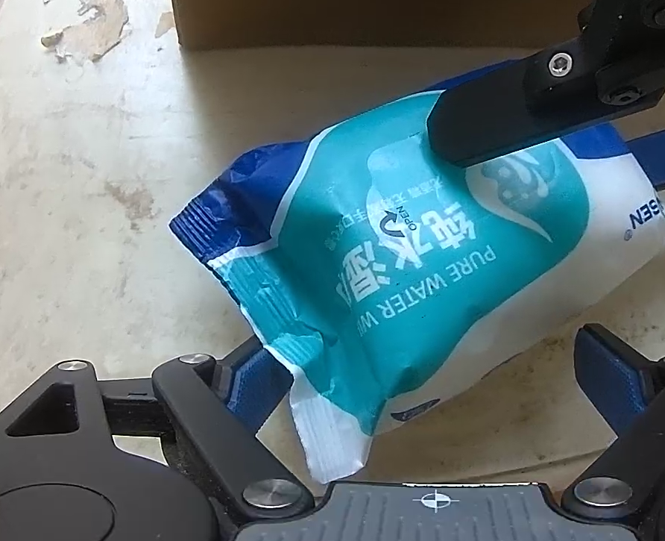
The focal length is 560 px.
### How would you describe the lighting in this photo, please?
Fairly bright, with soft shadows

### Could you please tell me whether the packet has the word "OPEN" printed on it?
Yes, the word "OPEN" is printed on the packet.

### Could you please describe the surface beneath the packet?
A worn, cream-coloured flat surface

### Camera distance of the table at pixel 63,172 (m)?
0.153 m

